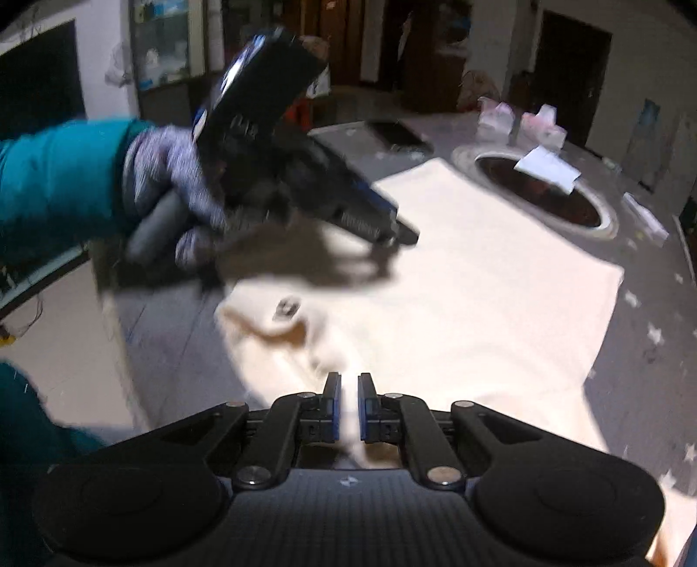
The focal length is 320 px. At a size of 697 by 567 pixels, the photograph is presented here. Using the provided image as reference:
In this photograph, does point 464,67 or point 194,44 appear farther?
point 464,67

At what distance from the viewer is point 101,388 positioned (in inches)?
38.27

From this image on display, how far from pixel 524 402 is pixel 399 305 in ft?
0.349

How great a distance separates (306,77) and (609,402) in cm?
28.9

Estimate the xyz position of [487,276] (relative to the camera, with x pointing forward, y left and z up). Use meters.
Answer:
(0.251, -0.115, 0.021)

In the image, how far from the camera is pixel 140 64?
0.994 metres

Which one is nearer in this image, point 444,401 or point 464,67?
point 444,401

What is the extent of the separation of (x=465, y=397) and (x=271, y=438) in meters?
0.135

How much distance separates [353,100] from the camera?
3602 millimetres

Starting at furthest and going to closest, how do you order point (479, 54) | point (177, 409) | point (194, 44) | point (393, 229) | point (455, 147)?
point (479, 54)
point (194, 44)
point (455, 147)
point (393, 229)
point (177, 409)

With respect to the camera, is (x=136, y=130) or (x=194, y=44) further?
(x=194, y=44)

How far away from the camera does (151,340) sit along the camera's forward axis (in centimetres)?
19.2

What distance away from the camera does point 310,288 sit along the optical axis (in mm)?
232

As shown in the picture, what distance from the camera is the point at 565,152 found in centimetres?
65.9

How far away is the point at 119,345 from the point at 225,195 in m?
0.130

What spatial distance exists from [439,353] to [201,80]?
1.880 metres

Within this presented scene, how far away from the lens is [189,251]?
0.192 meters

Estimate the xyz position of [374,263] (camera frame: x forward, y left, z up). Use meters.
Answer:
(0.253, -0.021, 0.030)

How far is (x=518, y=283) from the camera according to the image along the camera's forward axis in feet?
0.813

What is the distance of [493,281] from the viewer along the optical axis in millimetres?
247

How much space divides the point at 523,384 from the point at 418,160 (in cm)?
36.5

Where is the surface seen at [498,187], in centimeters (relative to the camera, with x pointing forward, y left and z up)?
(40.5, -21.3, 16.2)

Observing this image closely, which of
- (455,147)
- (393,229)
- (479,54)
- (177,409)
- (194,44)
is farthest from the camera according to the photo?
(479,54)
